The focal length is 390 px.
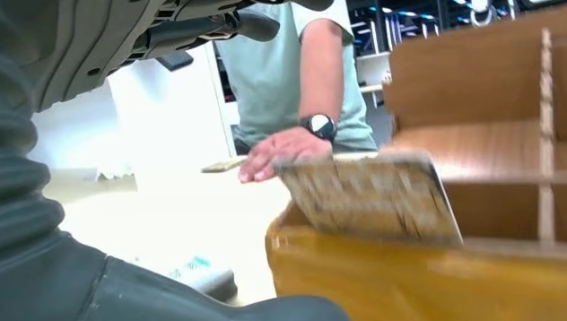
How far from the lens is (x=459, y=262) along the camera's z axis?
0.342 feet

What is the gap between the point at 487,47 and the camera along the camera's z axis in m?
0.202

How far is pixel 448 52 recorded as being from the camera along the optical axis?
0.214m

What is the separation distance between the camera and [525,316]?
0.097 metres

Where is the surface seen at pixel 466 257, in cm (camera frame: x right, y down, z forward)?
(5.1, 2.7, 10.3)

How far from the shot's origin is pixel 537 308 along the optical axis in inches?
3.71

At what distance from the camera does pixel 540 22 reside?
0.185 metres

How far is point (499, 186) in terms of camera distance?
0.391 ft

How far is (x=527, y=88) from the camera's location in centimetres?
19.6

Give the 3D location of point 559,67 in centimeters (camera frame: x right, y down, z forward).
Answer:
(13.0, -4.4, 16.7)

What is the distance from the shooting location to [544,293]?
0.092m
